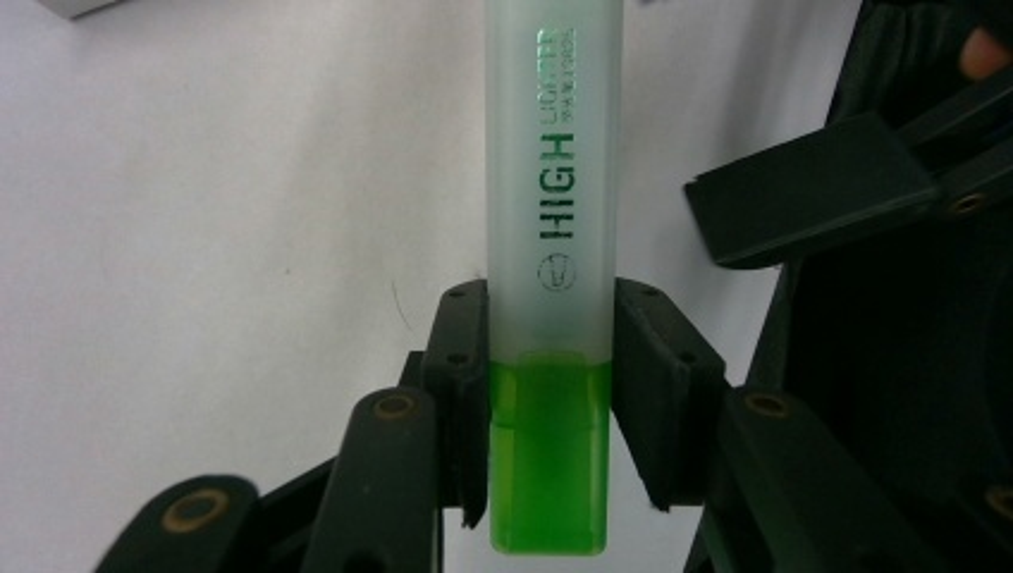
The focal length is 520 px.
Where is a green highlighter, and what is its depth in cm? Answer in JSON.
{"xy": [550, 297], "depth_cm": 8.0}
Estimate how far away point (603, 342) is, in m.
0.084
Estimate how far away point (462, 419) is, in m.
0.071
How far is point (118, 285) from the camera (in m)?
0.136
